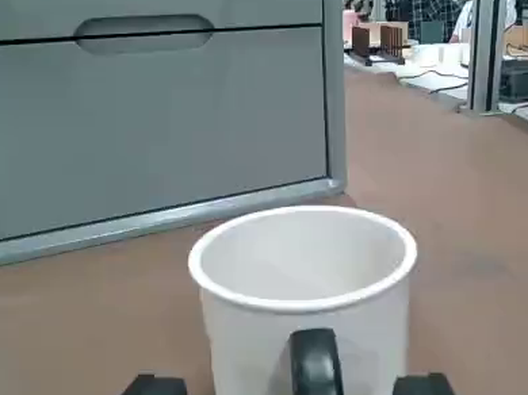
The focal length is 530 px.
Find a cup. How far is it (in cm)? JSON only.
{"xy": [305, 284], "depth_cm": 26.7}
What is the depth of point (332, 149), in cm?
51.7
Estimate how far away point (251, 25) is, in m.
0.445
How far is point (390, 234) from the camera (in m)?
0.235
